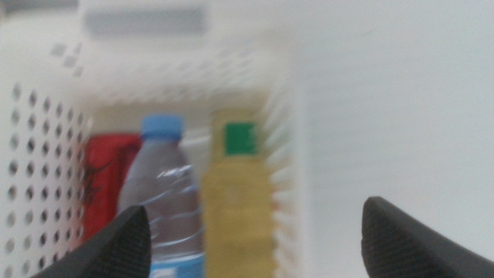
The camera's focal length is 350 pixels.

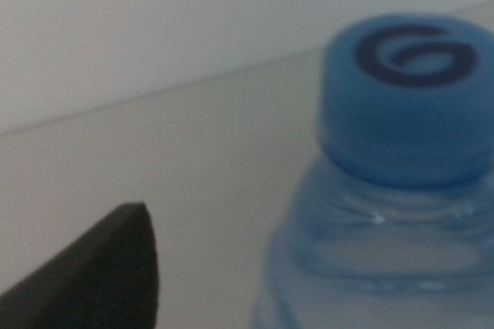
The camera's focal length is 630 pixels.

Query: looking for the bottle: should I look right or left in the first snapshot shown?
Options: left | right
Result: left
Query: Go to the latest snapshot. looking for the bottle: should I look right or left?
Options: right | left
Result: right
